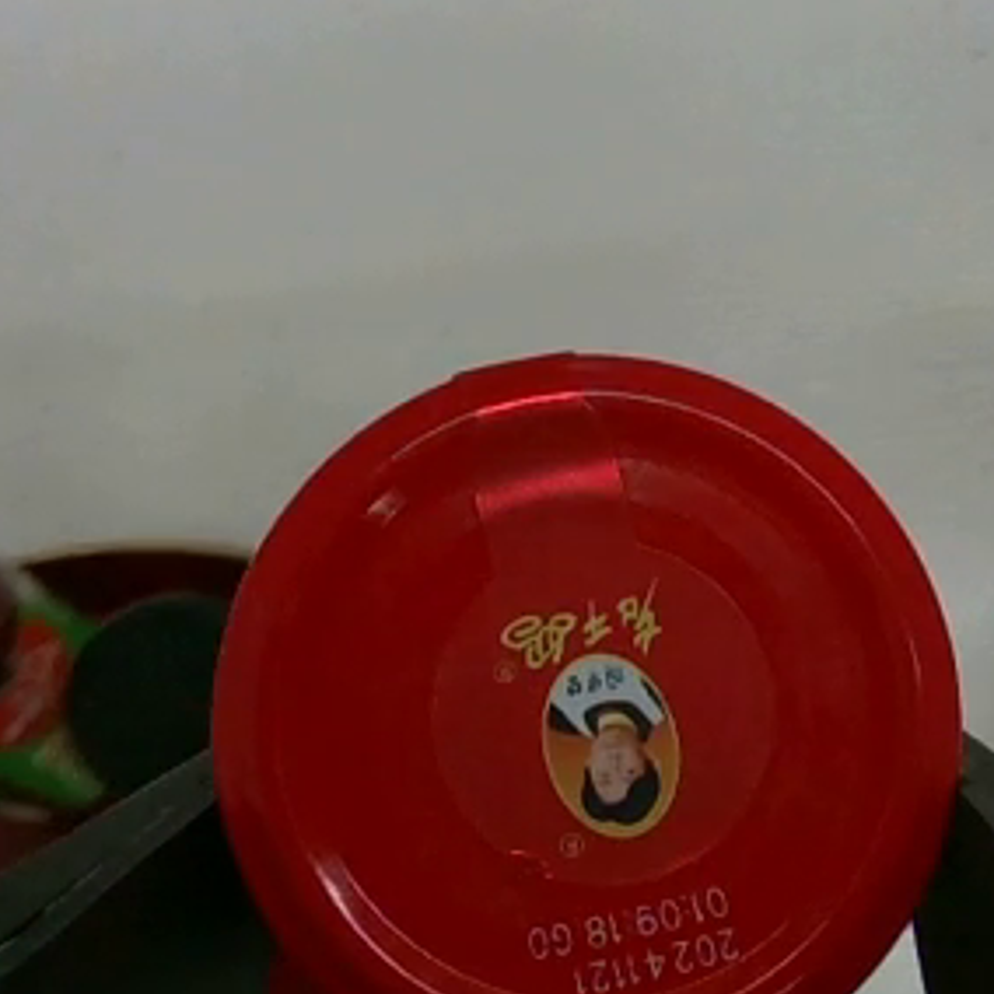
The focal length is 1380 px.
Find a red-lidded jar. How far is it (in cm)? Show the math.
Pixel: (589, 694)
Edges: (215, 729), (957, 729)
Span in the image = 957 − 215 = 742 px
True span ≈ 6.5 cm
Depth = focal length × true span ÷ span in the image = 1380 × 6.5 ÷ 742 = 12.1 cm
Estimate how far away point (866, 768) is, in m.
0.119
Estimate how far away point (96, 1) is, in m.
0.469
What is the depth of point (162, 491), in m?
0.402
